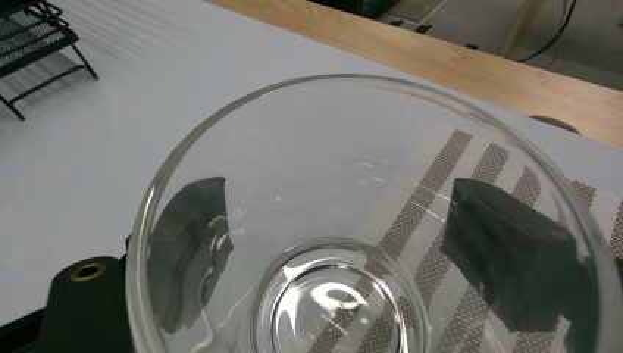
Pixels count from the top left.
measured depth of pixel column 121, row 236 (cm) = 17.8
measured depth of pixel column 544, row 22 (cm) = 143.3
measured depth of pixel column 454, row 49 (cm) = 29.7
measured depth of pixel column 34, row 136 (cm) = 23.5
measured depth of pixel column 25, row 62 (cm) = 24.0
